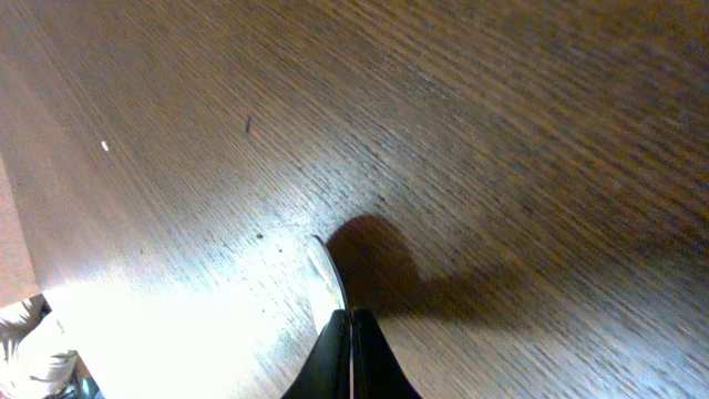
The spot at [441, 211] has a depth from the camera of 80 millimetres.
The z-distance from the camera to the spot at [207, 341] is 181 millimetres.
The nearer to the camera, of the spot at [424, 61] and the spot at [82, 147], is the spot at [424, 61].
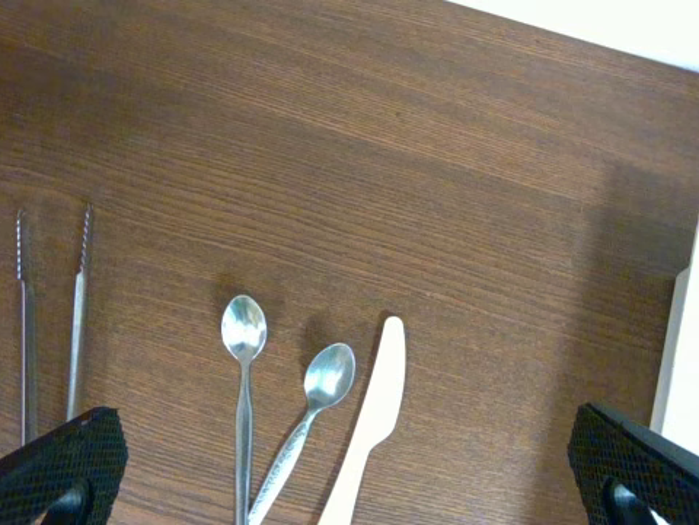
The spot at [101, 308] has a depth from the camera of 298 millimetres.
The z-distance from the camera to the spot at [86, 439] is 82 millimetres.
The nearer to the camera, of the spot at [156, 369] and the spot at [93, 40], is the spot at [156, 369].
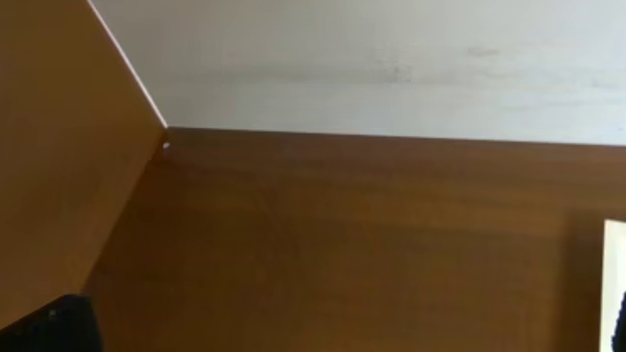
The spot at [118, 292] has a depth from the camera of 782 millimetres.
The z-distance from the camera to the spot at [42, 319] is 87 millimetres.
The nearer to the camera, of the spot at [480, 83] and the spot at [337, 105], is the spot at [480, 83].
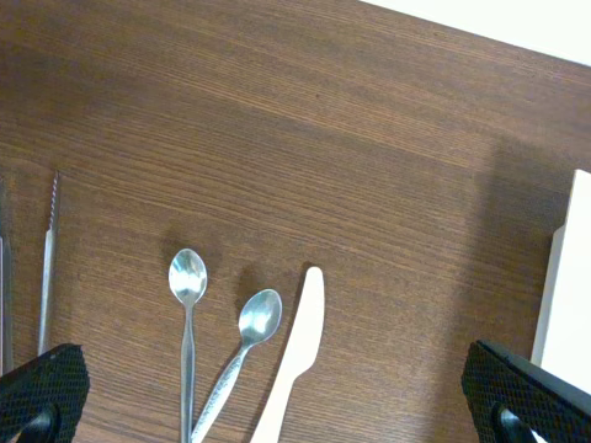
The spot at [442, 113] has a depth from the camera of 374 millimetres.
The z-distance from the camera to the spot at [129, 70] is 341 millimetres.
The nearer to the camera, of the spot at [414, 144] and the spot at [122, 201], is the spot at [122, 201].
